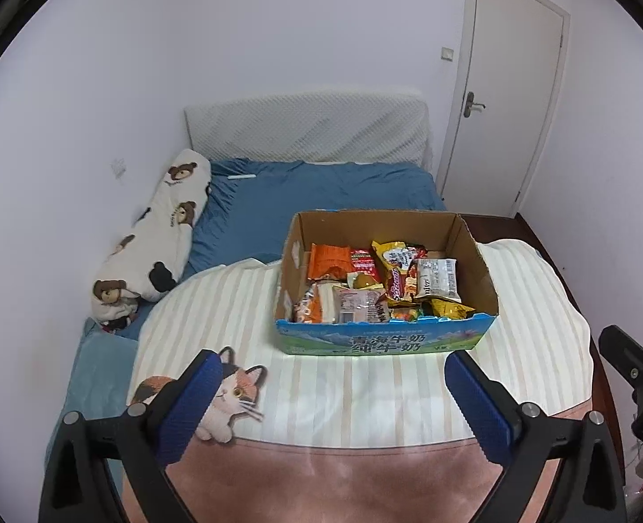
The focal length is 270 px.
From the look of it, pixel [548, 175] is 4.9 feet from the camera.
Pixel [175, 161] lies at roughly 4.4 feet from the camera.
Measured from the camera, pixel [362, 76] is 4.4 feet away.
Pixel [381, 205] sits 4.4 feet from the camera.
